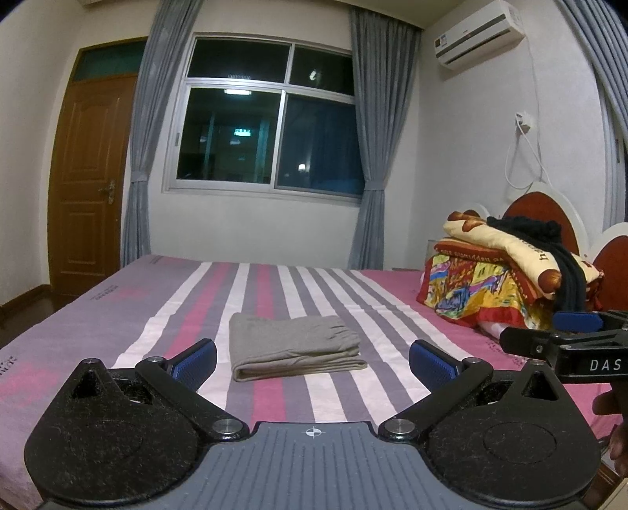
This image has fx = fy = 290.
Input: Compute the depth of the red headboard near column 550, row 207 in camera coordinates. Round it. Spell it out.
Output: three feet
Input: If I'm looking through this camera, how far away is the striped bed near column 156, row 306? Round it. Spell it out.
Output: three feet
Input: Where along the depth axis is the point at column 243, row 218, counting from the camera? Round it. Spell it out.
Output: seven feet
Input: how far is it the striped bed near column 156, row 306 to the point at column 544, row 321
Round it. Spell it out.
Output: four feet
